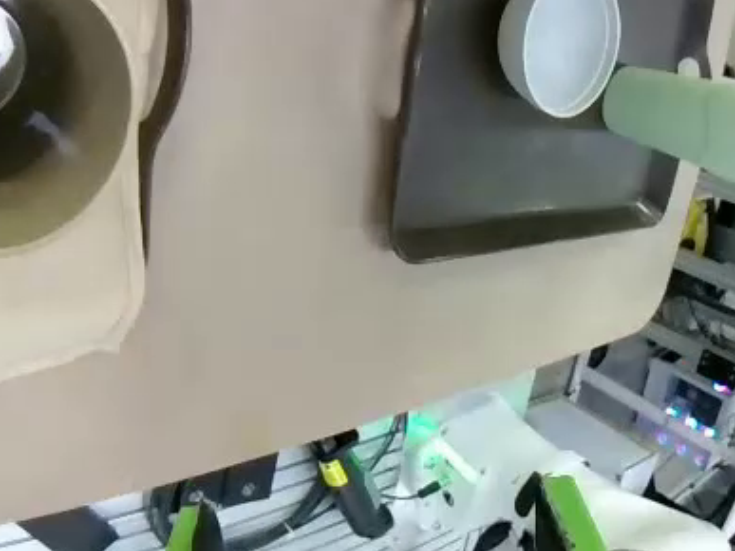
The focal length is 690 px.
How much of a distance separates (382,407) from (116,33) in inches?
17.48

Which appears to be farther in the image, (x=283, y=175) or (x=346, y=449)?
(x=346, y=449)

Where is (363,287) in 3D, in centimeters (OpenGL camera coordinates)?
(-0.3, -0.9, -52.0)

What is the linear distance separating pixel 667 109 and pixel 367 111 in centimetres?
26.9

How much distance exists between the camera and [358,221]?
1.614 feet

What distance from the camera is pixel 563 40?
1.670 feet

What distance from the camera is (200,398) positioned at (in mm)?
467

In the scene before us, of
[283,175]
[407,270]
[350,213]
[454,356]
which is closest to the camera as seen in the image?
[283,175]

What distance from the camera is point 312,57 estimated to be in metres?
0.418

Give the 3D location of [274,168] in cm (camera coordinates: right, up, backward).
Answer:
(-6.0, 6.8, -43.4)

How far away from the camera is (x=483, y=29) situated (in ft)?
1.589

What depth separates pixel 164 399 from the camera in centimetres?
45.0

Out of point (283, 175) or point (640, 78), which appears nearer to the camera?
point (283, 175)

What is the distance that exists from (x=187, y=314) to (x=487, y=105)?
0.274 m

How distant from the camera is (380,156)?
483 millimetres

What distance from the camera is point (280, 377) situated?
0.503 meters

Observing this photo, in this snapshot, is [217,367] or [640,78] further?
[640,78]

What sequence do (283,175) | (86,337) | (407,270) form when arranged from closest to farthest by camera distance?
1. (86,337)
2. (283,175)
3. (407,270)

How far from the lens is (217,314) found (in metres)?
0.452

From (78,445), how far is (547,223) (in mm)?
427

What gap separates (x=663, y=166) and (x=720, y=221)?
209.0 centimetres

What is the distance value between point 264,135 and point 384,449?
0.523 metres

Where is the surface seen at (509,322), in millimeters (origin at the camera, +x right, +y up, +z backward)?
(136, -45, -649)
